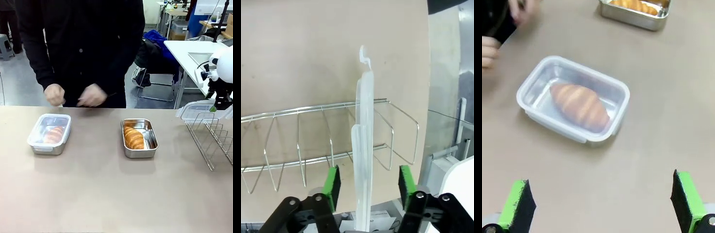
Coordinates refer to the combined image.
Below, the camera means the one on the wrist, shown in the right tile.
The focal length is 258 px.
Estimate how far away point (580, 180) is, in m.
0.445
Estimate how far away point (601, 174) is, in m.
0.454
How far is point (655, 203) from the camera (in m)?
0.428
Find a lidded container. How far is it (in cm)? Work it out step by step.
Pixel: (573, 97)
Opposite edges: (525, 79), (620, 121)
Apparent size = sqrt((620 - 525)^2 + (121 - 79)^2) = 104 px
Actual size ≈ 19.8 cm
Depth = focal length * actual size / apparent size = 258 * 19.8 / 104 = 49.1 cm
